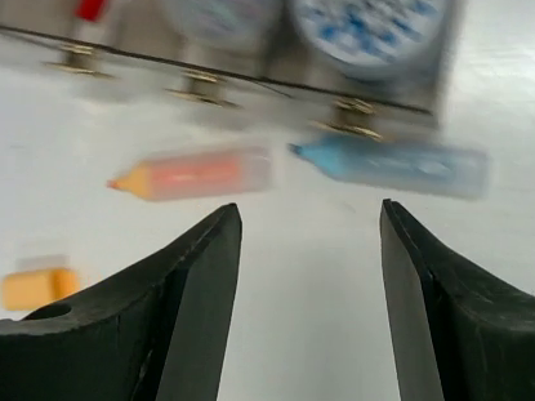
If someone named the wrong side of the orange marker @ 240,170 for the blue marker @ 409,165 from the camera's view, which side would a correction say: left or right? Right
If a sheet slid horizontally across the camera's lens and covered the orange marker @ 240,170 before the blue marker @ 409,165, which side did it come in from, right or left? Left
